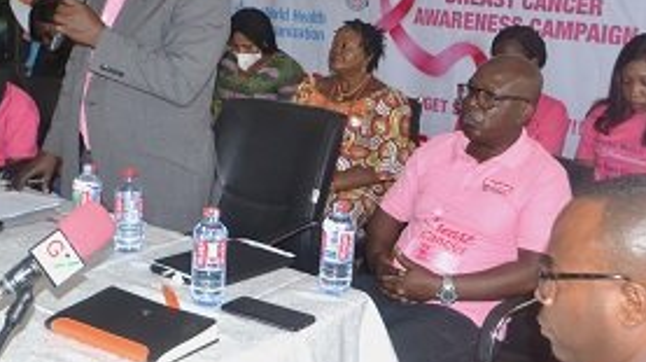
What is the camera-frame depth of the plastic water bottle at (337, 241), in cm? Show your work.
Edges: (341, 200), (334, 294)
Actual size across the line of sight: about 20.5 cm
Size in the image = sqrt((341 - 334)^2 + (294 - 200)^2) = 94 px
Focal length: about 940 px
Depth = focal length * actual size / size in the image = 940 * 20.5 / 94 = 205.0 cm
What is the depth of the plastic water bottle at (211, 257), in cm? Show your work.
Edges: (211, 206), (207, 307)
Actual size across the line of sight: about 21.0 cm
Size in the image = sqrt((211 - 207)^2 + (307 - 206)^2) = 101 px
Depth = focal length * actual size / size in the image = 940 * 21.0 / 101 = 195.4 cm
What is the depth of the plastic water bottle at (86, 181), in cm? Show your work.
Edges: (86, 163), (86, 202)
Actual size across the line of sight: about 10.4 cm
Size in the image = 202 - 163 = 39 px
Depth = focal length * actual size / size in the image = 940 * 10.4 / 39 = 250.7 cm
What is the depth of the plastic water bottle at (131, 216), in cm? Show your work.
Edges: (127, 168), (130, 252)
Actual size across the line of sight: about 20.4 cm
Size in the image = sqrt((130 - 127)^2 + (252 - 168)^2) = 84 px
Depth = focal length * actual size / size in the image = 940 * 20.4 / 84 = 228.3 cm
